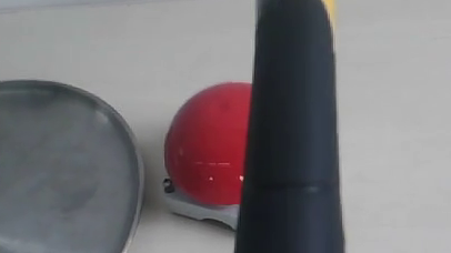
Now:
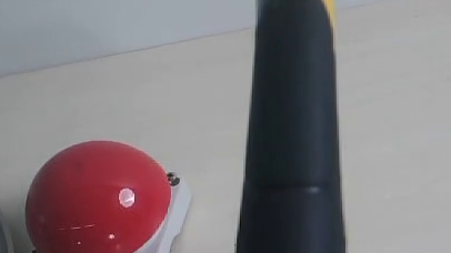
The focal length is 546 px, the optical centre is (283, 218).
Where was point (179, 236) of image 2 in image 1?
hidden
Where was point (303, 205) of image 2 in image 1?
moved
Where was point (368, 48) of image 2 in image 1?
out of view
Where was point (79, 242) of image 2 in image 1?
[211, 178]
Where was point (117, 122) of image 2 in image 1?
[249, 65]
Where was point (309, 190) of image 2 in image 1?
moved
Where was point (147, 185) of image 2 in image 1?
hidden
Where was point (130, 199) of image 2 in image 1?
hidden
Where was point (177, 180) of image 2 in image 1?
hidden
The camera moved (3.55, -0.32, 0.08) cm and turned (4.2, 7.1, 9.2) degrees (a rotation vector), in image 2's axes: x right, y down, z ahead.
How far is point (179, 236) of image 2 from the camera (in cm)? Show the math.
Same point in image 1: hidden, so can't triangulate
Estimated depth ≈ 37.8 cm
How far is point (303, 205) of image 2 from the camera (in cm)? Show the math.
Same point in image 1: it moved, so can't triangulate
Estimated depth ≈ 9.2 cm
